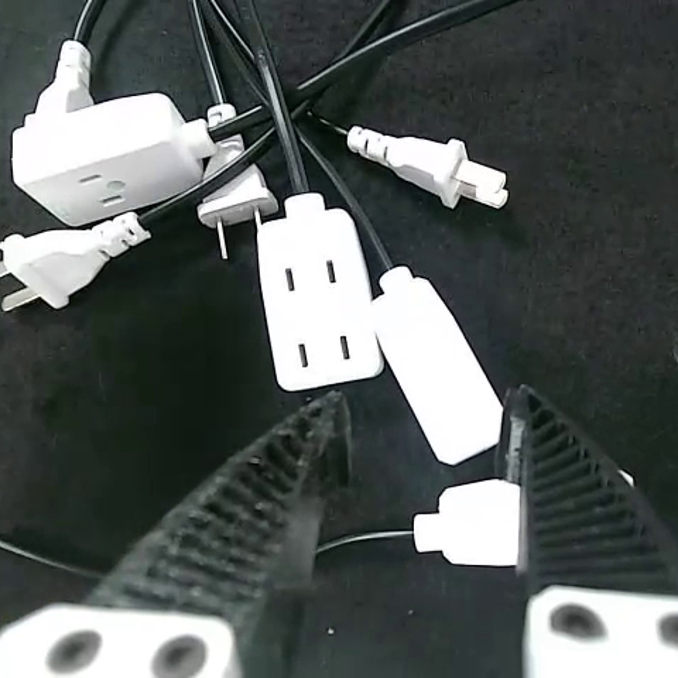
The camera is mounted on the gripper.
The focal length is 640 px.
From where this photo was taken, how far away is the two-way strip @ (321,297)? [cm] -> 17.6 cm
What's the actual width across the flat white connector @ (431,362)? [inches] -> 0.8 in
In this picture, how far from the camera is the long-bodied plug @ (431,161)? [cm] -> 18.6 cm
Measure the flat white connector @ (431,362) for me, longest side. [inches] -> 2.2 in
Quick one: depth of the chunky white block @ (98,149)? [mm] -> 186 mm
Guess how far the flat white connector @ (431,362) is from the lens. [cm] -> 16.5 cm
